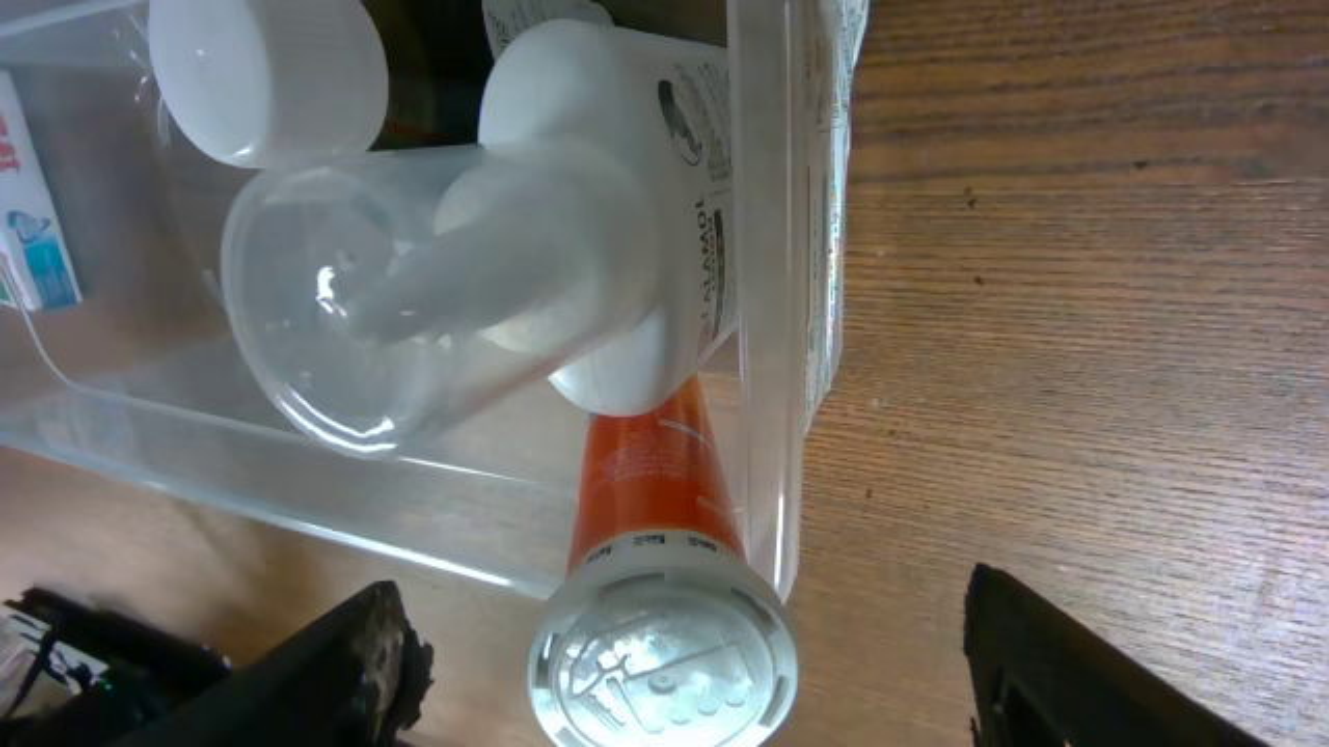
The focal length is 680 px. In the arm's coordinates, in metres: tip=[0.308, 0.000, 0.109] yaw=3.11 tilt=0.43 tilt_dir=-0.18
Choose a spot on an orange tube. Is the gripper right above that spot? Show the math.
Orange tube: pixel (653, 476)
Where the gripper would land: (657, 618)
Offset right in the picture ≈ -0.007 m
Offset up in the picture ≈ 0.013 m
Picture right, in the arm's axes = (cos(yaw), sin(yaw)) = (cos(3.11), sin(3.11)) = (-1.000, 0.032)
Picture up, in the arm's axes = (-sin(yaw), cos(yaw)) = (-0.032, -1.000)
Move = offset right × picture right + offset up × picture up = -0.007 × (-1.000, 0.032) + 0.013 × (-0.032, -1.000) = (0.007, -0.013) m
Goal = tip + move = (0.308, 0.000) + (0.007, -0.013) = (0.315, -0.013) m
Distance to move = √(0.007² + (-0.013)²) = 0.015 m
Lined up (within 0.02 m)? 0.015 < 0.02, so yes
